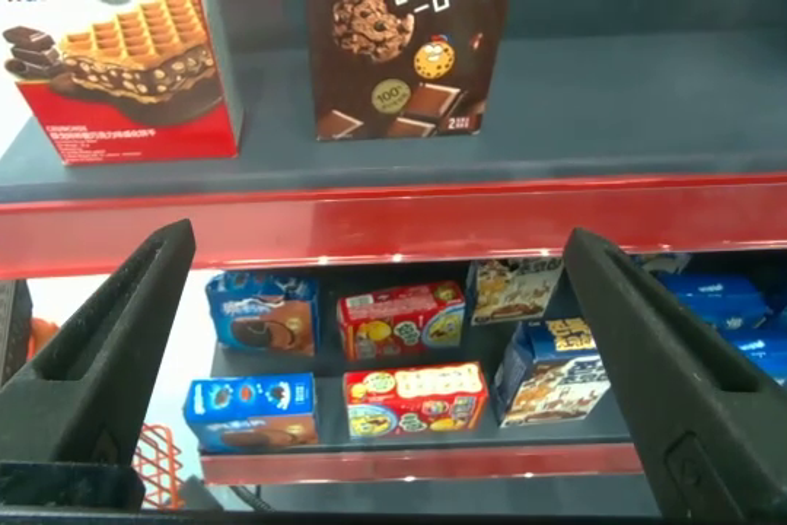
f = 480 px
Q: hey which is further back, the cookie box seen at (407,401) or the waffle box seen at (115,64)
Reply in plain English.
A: Farther: the cookie box
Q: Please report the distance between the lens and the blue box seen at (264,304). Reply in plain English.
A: Looks like 57.9cm.
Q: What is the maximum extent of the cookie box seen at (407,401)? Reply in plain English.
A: I'd say 14.9cm.
